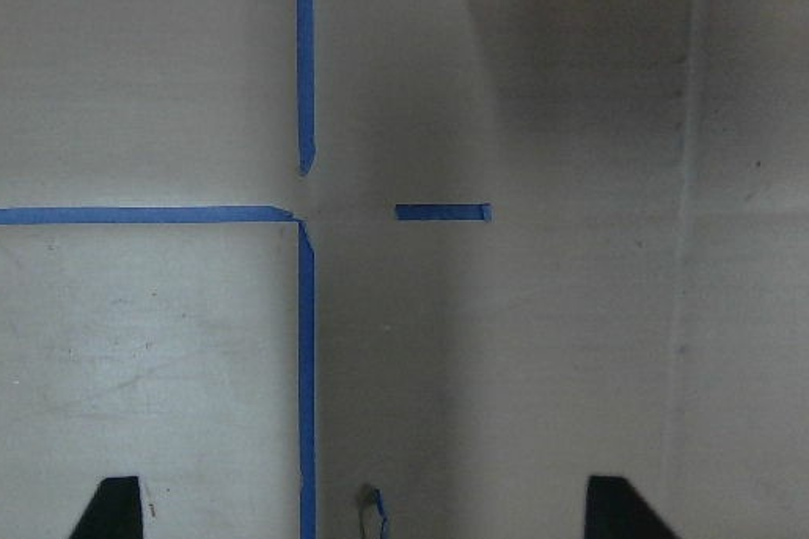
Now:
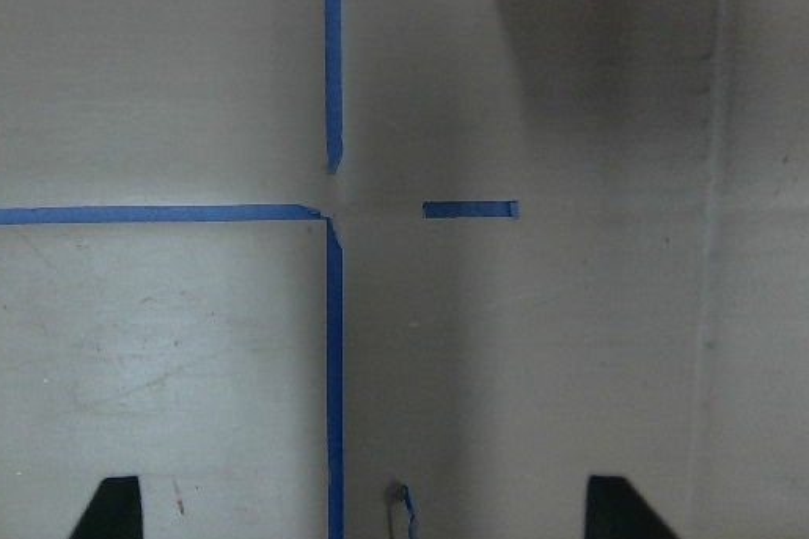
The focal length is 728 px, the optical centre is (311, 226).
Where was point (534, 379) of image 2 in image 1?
[508, 382]
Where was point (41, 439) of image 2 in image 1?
[12, 441]
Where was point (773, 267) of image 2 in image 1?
[747, 271]
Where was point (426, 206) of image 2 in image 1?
[398, 209]
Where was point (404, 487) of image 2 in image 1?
[376, 491]
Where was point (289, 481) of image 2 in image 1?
[262, 484]
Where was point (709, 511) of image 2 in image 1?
[683, 515]
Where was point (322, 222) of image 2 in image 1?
[295, 224]
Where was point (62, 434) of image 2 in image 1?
[33, 436]
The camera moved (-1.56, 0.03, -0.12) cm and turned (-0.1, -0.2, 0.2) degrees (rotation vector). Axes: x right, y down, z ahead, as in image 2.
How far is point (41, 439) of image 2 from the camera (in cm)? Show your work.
Match in image 1: (12, 441)
Lens distortion: small
With the camera's turn undone = (12, 441) rotated by (0.1, 0.2, -0.2) degrees = (16, 440)
Shift in x = 16 - 41 = -25 px
Pixels from centre = 16 - 311 = -295 px
Depth = (focal length * move right - pixels from centre * move ahead) / shift = (728 * (-1.56) - (-295) * (-0.12)) / (-25) = (-1135.68 - 35.4) / (-25) = -1171.08 / (-25) = 46.8 cm
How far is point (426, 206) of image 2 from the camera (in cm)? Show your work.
Match in image 1: (398, 209)
Lens distortion: small
With the camera's turn undone = (398, 209) rotated by (0.1, 0.2, -0.2) degrees = (401, 207)
Shift in x = 401 - 426 = -25 px
Pixels from centre = 401 - 311 = 90 px
Depth = (focal length * move right - pixels from centre * move ahead) / shift = (728 * (-1.56) - 90 * (-0.12)) / (-25) = (-1135.68 - (-10.8)) / (-25) = -1124.88 / (-25) = 45.0 cm
